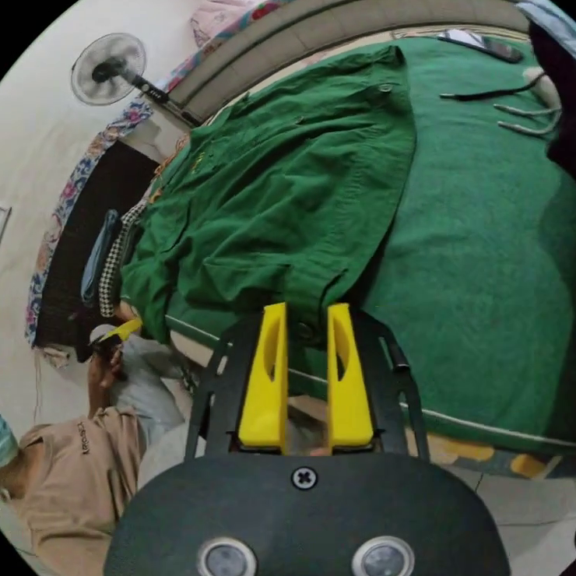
Input: how far away is the spot at pixel column 149, row 145 from the camera in this shot
Report lengths in cm. Roughly is fine. Answer in JSON.
Output: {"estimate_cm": 125}
Input: Could you estimate how far the spot at pixel column 272, row 435 is from the camera, in cm? Roughly is fine. Answer in JSON.
Output: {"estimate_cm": 6}
Input: Find the distance between the spot at pixel column 129, row 230 and the camera. Report lengths in cm. Roughly is fine. Answer in JSON.
Output: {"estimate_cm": 79}
Input: Along the camera's viewing axis, how much farther is the spot at pixel column 258, row 137 than the spot at pixel column 258, row 421, in cm? Roughly is fine. Answer in JSON.
Output: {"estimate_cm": 34}
Input: Depth reading at the spot at pixel column 444, row 195, in cm? Roughly is fine. Answer in JSON.
Output: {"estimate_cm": 17}
Input: Tell me how far into the scene the spot at pixel column 405, row 138 sits, measured from the camera. Report lengths in cm. Roughly is fine. Answer in JSON.
Output: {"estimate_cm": 21}
